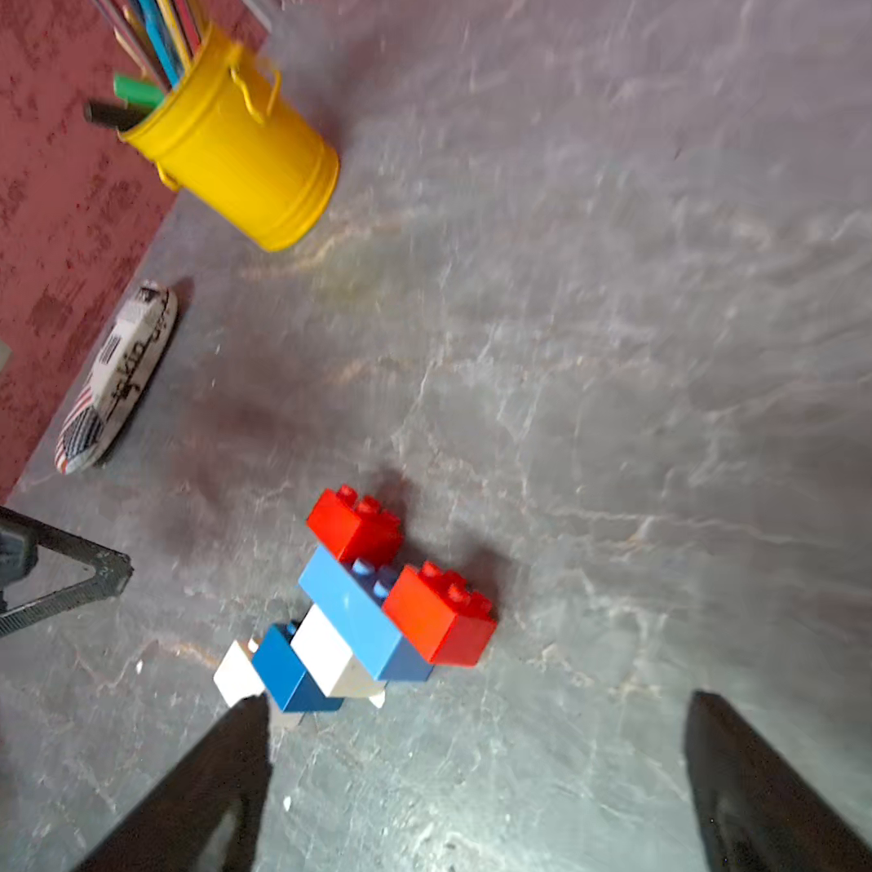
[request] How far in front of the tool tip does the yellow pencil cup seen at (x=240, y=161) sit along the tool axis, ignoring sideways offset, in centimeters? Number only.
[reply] 33.8
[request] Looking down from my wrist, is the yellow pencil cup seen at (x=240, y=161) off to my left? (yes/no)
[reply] yes
